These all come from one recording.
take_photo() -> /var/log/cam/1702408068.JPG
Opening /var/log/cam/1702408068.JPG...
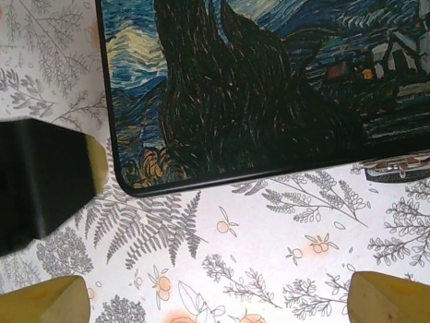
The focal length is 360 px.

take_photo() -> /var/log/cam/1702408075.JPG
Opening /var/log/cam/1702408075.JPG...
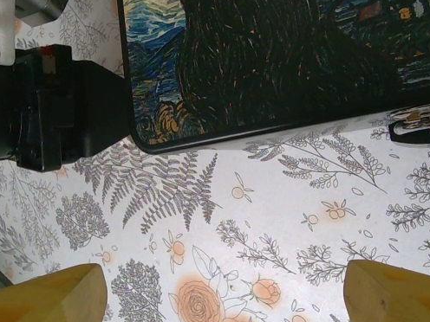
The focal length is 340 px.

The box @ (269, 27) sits one hundred twenty-one millimetres from the camera.
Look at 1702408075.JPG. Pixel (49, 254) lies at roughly three hundred forty-three millimetres from the camera.
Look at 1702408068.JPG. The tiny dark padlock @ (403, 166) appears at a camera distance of one hundred thirty-six millimetres.
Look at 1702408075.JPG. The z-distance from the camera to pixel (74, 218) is three hundred twenty-one millimetres.
